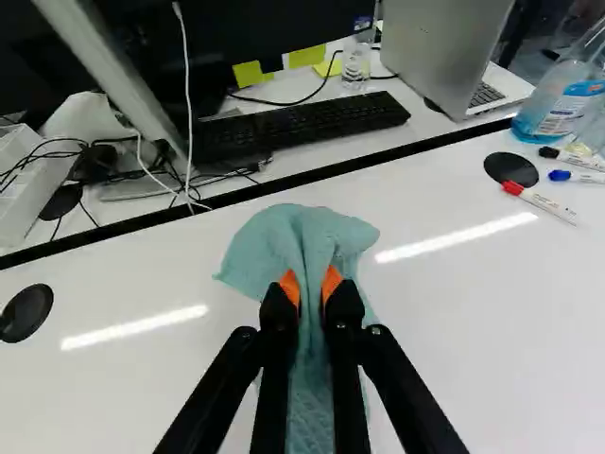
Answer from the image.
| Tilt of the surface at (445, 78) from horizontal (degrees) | 86° |
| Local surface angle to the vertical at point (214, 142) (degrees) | 88° |
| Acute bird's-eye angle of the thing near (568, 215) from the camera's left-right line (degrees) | 45° |
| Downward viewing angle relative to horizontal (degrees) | 57° |
